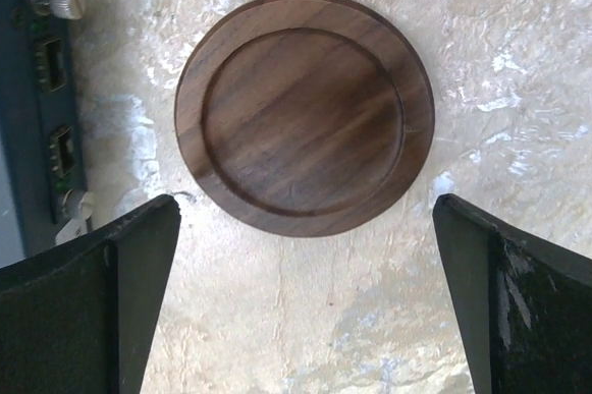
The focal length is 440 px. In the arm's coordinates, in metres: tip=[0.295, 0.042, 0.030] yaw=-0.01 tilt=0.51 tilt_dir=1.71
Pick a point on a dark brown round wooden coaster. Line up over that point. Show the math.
Dark brown round wooden coaster: at (304, 114)
Spot straight below the gripper: (309, 182)
Gap right in the image: about -0.001 m
Gap up in the image: about 0.027 m
Image right, in the arm's axes = (cos(yaw), sin(yaw)) = (cos(-0.01), sin(-0.01)) = (1.000, -0.010)
Image up, in the arm's axes = (-sin(yaw), cos(yaw)) = (0.010, 1.000)
Move = gap right * image right + gap up * image up = -0.001 * (1.000, -0.010) + 0.027 * (0.010, 1.000) = (-0.001, 0.027) m
Goal = tip + move = (0.295, 0.042) + (-0.001, 0.027) = (0.294, 0.069) m
Distance to move = sqrt((-0.001)^2 + 0.027^2) = 0.027 m
Already lined up (within 0.02 m)? 0.027 >= 0.02, so no
